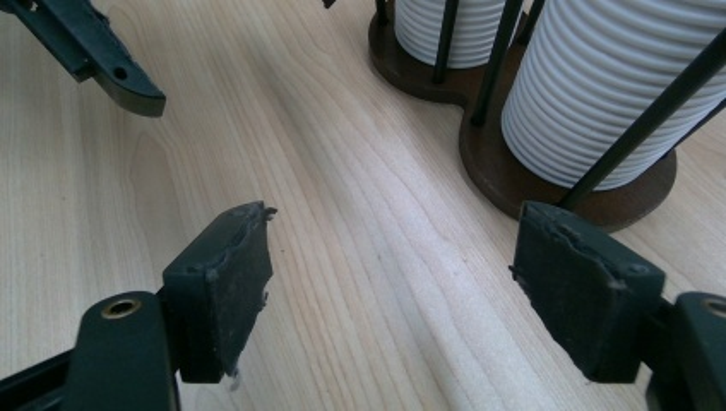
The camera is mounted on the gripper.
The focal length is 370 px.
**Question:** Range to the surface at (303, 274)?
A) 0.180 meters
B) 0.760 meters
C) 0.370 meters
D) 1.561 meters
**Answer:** A

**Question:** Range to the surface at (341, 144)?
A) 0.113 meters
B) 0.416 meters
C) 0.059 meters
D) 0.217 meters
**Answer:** D

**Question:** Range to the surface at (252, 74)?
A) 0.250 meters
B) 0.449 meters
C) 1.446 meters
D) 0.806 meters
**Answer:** A

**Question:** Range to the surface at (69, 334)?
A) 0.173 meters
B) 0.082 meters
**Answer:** A

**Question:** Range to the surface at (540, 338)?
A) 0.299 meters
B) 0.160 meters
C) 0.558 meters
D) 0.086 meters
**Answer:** B

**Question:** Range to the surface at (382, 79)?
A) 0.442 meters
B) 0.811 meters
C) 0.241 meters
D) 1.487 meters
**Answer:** C

